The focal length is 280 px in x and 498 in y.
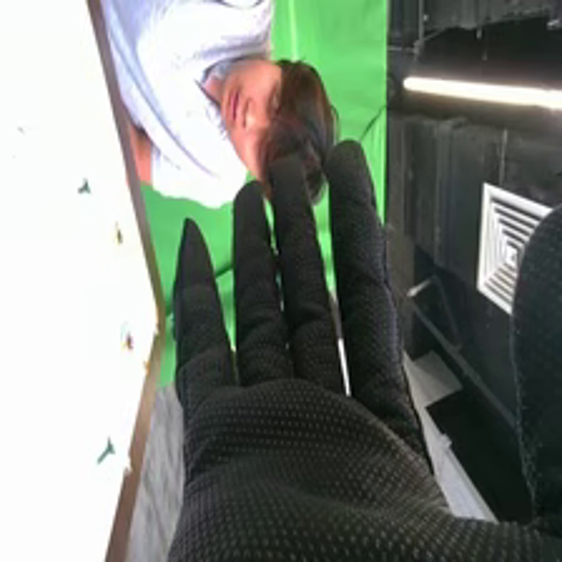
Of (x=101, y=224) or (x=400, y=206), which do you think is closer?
(x=101, y=224)

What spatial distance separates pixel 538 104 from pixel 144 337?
2144 mm

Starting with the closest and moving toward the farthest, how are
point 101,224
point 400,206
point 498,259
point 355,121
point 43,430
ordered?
point 43,430
point 101,224
point 355,121
point 498,259
point 400,206

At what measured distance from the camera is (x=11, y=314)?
7.52 inches

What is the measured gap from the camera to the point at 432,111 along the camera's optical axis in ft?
8.03

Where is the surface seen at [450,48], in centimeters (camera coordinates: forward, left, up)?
(236.0, -140.0, 108.7)

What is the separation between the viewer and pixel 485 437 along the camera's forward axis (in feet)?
8.75

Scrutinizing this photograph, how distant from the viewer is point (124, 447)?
30.4 cm

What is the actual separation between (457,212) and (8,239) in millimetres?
2656

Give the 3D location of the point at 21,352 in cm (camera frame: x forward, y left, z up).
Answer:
(19.5, 18.2, -2.9)

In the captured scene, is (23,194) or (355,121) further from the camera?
(355,121)

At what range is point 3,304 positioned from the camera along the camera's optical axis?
0.613ft

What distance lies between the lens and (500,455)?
101.12 inches

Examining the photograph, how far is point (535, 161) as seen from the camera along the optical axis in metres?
1.73

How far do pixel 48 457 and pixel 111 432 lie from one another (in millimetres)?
83

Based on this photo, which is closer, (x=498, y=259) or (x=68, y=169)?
(x=68, y=169)

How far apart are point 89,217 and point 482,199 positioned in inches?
97.07

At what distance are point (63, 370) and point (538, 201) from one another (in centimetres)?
234.2

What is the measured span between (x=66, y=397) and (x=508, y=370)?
114.68 inches

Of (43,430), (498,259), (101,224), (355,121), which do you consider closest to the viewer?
(43,430)

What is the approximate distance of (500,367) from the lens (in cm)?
235.4

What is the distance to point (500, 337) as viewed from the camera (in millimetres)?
2314

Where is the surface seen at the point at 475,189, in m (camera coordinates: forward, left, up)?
(2.127, -1.450, 0.381)
